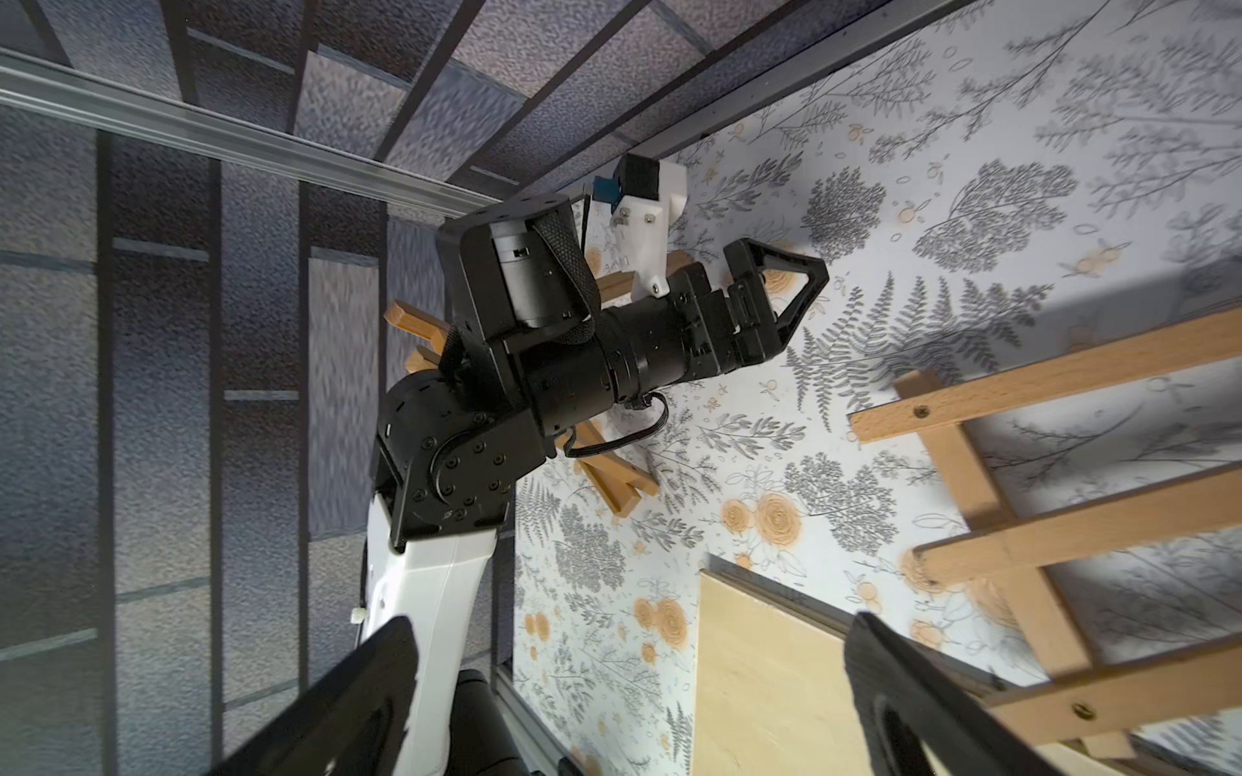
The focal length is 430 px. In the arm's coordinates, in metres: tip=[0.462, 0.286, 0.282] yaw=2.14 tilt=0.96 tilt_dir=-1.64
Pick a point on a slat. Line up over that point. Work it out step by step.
Slat: at (1140, 510)
Going straight down, the gripper lands at: (954, 494)
Error right in the picture ≈ 0.077 m
Error up in the picture ≈ 0.007 m (measured in the arm's xy plane; from this camera angle, the point appears below the landing spot)
Picture right, in the arm's axes = (cos(yaw), sin(yaw)) = (cos(2.14), sin(2.14)) = (-0.539, 0.842)
Picture up, in the arm's axes = (-sin(yaw), cos(yaw)) = (-0.842, -0.539)
Move = error right × picture right + error up × picture up = 0.077 × (-0.539, 0.842) + 0.007 × (-0.842, -0.539) = (-0.047, 0.061) m
Target = tip + move = (0.462, 0.286) + (-0.047, 0.061) = (0.415, 0.347) m
Length of the move = √((-0.047)² + 0.061²) = 0.077 m
Lined up before the move (within 0.02 m)? 0.077 ≥ 0.02, so no
